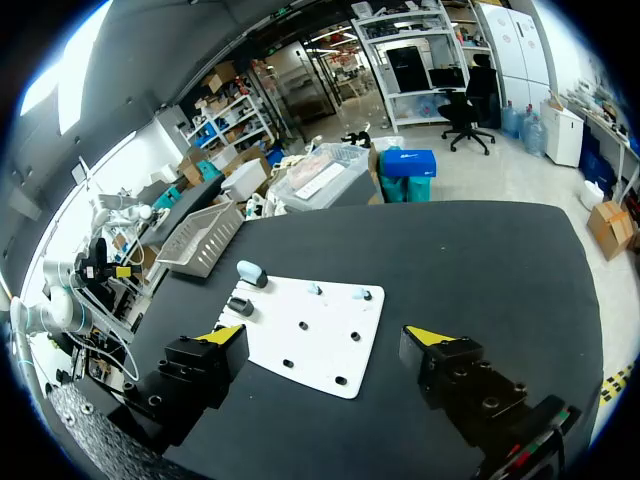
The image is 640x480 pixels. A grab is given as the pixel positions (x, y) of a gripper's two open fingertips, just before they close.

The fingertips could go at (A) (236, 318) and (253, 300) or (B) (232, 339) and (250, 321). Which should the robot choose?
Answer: A

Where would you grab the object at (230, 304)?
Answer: [[234, 323], [254, 295]]

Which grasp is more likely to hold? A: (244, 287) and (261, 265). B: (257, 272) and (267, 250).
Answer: A

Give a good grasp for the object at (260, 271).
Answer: [[249, 291], [260, 263]]

